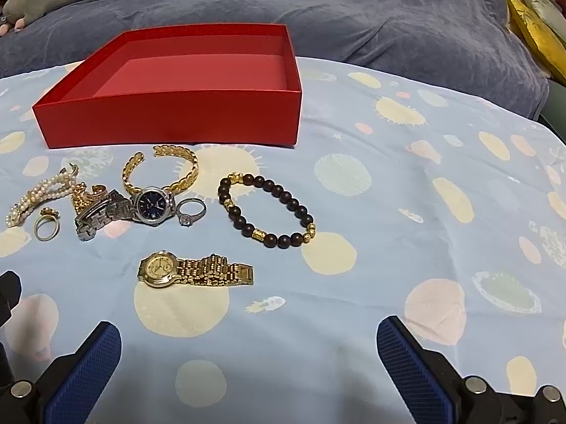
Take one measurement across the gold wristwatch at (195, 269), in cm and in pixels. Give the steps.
Real size ≈ 6.6 cm
Edge pixels: (138, 269), (253, 269)
Size in the image = 253 − 138 = 115 px
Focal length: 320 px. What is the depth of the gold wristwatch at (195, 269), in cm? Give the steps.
Depth = focal length × real size ÷ size in the image = 320 × 6.6 ÷ 115 = 18.4 cm
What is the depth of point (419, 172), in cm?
24.1
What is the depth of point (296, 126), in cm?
23.7
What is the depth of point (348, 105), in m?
0.315
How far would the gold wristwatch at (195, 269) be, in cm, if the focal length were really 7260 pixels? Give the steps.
Depth = focal length × real size ÷ size in the image = 7260 × 6.6 ÷ 115 = 416.7 cm
